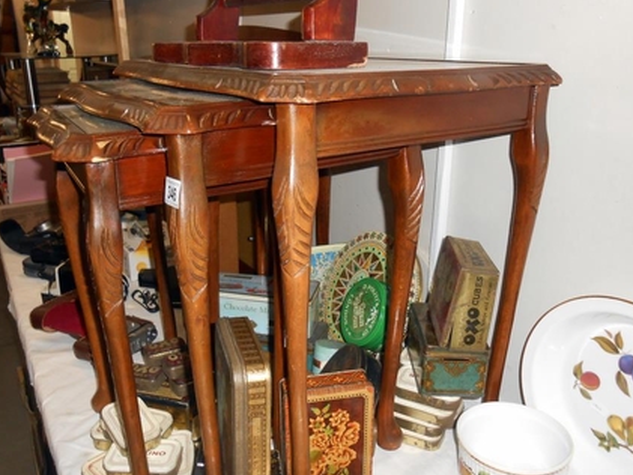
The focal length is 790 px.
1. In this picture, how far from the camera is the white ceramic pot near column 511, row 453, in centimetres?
I'd say 91 centimetres.
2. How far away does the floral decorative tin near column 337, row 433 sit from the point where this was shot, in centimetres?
It's roughly 86 centimetres from the lens.
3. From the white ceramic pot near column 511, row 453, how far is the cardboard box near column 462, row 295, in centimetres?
About 19 centimetres, straight-line.
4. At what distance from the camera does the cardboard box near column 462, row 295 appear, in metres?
Looks like 0.93 metres.
